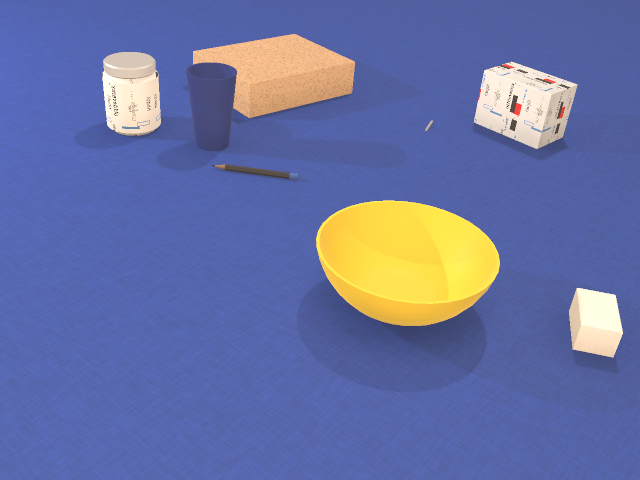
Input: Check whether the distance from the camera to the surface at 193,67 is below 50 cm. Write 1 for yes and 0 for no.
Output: 0
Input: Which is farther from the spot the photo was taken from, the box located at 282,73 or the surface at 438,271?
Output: The box located at 282,73
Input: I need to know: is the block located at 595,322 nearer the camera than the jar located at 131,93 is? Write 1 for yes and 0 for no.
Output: 1
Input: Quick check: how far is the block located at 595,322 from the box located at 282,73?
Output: About 61.3 cm
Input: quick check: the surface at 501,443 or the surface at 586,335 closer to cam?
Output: The surface at 501,443
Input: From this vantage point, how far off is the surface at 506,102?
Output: About 104.0 cm
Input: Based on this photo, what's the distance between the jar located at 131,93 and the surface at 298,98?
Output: About 26.9 cm
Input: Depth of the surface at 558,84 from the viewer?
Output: About 102.0 cm
